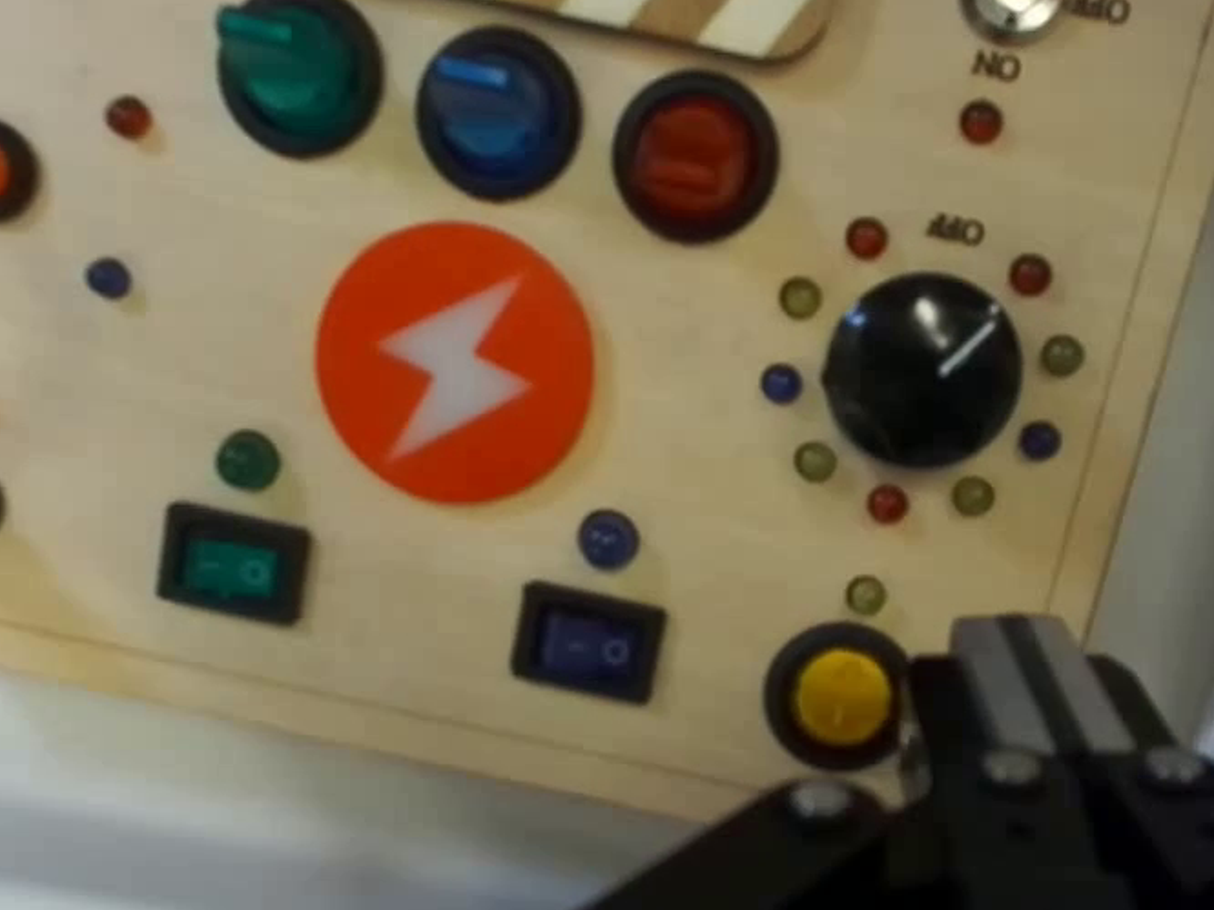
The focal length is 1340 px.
Can I get the width of the black dial?
A) 3 cm
B) 4 cm
Answer:
A
How far is the black dial at [926, 369] located from the yellow button at [844, 699]?
A) 7 cm
B) 5 cm
Answer:
B
What's the camera's distance to the yellow button?
A) 9 cm
B) 13 cm
C) 6 cm
D) 19 cm
Answer:
D
